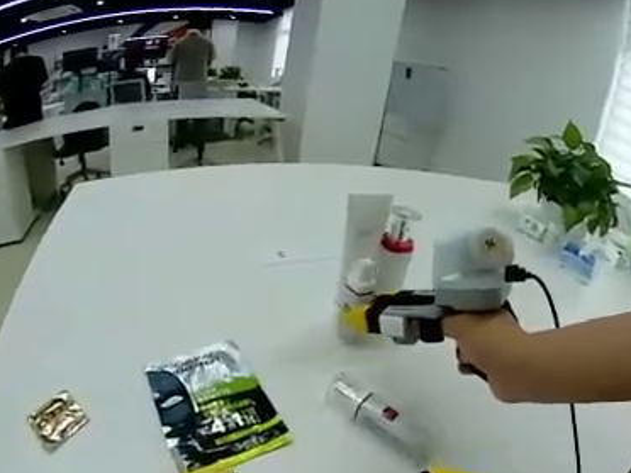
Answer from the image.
Of the spot at (x=87, y=424) and the white table at (x=156, y=255), the camera is closer to the spot at (x=87, y=424).
As the crow flies, the white table at (x=156, y=255) to the gold packet at (x=56, y=419) is 13.4 in.
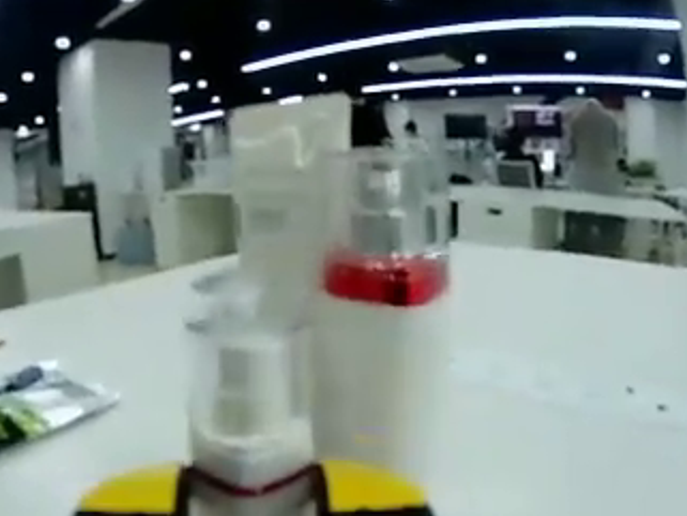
Of the spray bottle at (x=384, y=320) and the small pump bottle at (x=251, y=504), the camera is closer to the small pump bottle.
As the crow flies, the small pump bottle at (x=251, y=504) to the spray bottle at (x=384, y=320) is 2.7 in.
